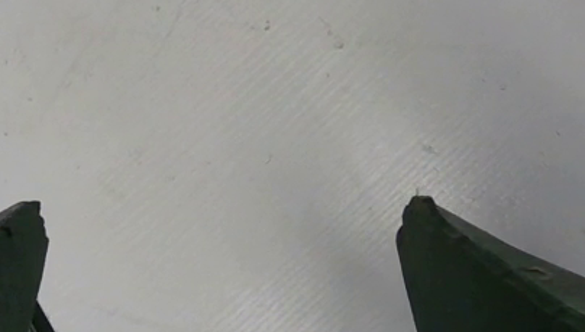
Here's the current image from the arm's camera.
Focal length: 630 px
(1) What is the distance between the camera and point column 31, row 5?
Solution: 39.6 centimetres
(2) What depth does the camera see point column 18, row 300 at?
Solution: 12.5 centimetres
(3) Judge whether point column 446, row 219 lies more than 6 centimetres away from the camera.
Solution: yes
